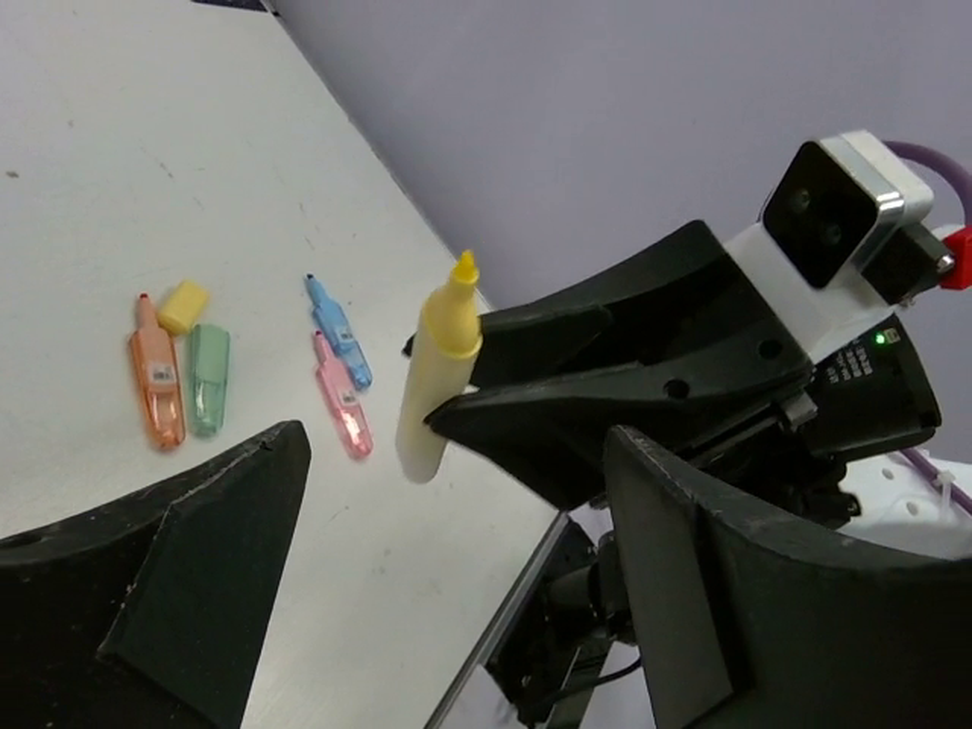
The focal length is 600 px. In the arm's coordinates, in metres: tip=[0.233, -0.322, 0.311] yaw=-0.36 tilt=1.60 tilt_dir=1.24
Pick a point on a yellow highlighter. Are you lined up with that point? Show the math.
Yellow highlighter: pixel (447, 342)
Going straight down, the gripper lands at: (97, 672)
Gap right in the picture ≈ -0.007 m (measured in the arm's xy plane; from this camera angle, the point appears right of the landing spot)
Gap up in the picture ≈ 0.026 m
Picture right, in the arm's axes = (cos(yaw), sin(yaw)) = (cos(-0.36), sin(-0.36)) = (0.936, -0.352)
Picture up, in the arm's axes = (-sin(yaw), cos(yaw)) = (0.352, 0.936)
Move = gap right × picture right + gap up × picture up = -0.007 × (0.936, -0.352) + 0.026 × (0.352, 0.936) = (0.003, 0.027) m
New position = tip + move = (0.233, -0.322) + (0.003, 0.027) = (0.236, -0.295) m
Length of the move = √(0.003² + 0.027²) = 0.027 m
Lined up (within 0.02 m)? 0.027 ≥ 0.02, so no
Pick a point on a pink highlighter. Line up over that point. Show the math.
Pink highlighter: pixel (331, 372)
Going straight down, the gripper lands at: (97, 672)
Gap right in the picture ≈ 0.082 m
Gap up in the picture ≈ 0.243 m
Picture right, in the arm's axes = (cos(yaw), sin(yaw)) = (cos(-0.36), sin(-0.36)) = (0.936, -0.352)
Picture up, in the arm's axes = (-sin(yaw), cos(yaw)) = (0.352, 0.936)
Move = gap right × picture right + gap up × picture up = 0.082 × (0.936, -0.352) + 0.243 × (0.352, 0.936) = (0.162, 0.199) m
New position = tip + move = (0.233, -0.322) + (0.162, 0.199) = (0.395, -0.123) m
Length of the move = √(0.162² + 0.199²) = 0.257 m
Lined up before moving (within 0.02 m)? 0.257 ≥ 0.02, so no
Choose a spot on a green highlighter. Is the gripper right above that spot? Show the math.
Green highlighter: pixel (207, 340)
Going straight down, the gripper lands at: (97, 672)
Gap right in the picture ≈ -0.018 m (measured in the arm's xy plane; from this camera angle, the point appears right of the landing spot)
Gap up in the picture ≈ 0.216 m
Picture right, in the arm's axes = (cos(yaw), sin(yaw)) = (cos(-0.36), sin(-0.36)) = (0.936, -0.352)
Picture up, in the arm's axes = (-sin(yaw), cos(yaw)) = (0.352, 0.936)
Move = gap right × picture right + gap up × picture up = -0.018 × (0.936, -0.352) + 0.216 × (0.352, 0.936) = (0.059, 0.209) m
New position = tip + move = (0.233, -0.322) + (0.059, 0.209) = (0.292, -0.113) m
Length of the move = √(0.059² + 0.209²) = 0.217 m
Lined up (within 0.02 m)? 0.217 ≥ 0.02, so no
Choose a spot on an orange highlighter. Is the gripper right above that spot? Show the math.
Orange highlighter: pixel (154, 353)
Going straight down, the gripper lands at: (97, 672)
Gap right in the picture ≈ -0.046 m (measured in the arm's xy plane; from this camera angle, the point appears right of the landing spot)
Gap up in the picture ≈ 0.187 m
Picture right, in the arm's axes = (cos(yaw), sin(yaw)) = (cos(-0.36), sin(-0.36)) = (0.936, -0.352)
Picture up, in the arm's axes = (-sin(yaw), cos(yaw)) = (0.352, 0.936)
Move = gap right × picture right + gap up × picture up = -0.046 × (0.936, -0.352) + 0.187 × (0.352, 0.936) = (0.023, 0.191) m
New position = tip + move = (0.233, -0.322) + (0.023, 0.191) = (0.256, -0.131) m
Length of the move = √(0.023² + 0.191²) = 0.192 m
Lined up (within 0.02 m)? 0.192 ≥ 0.02, so no
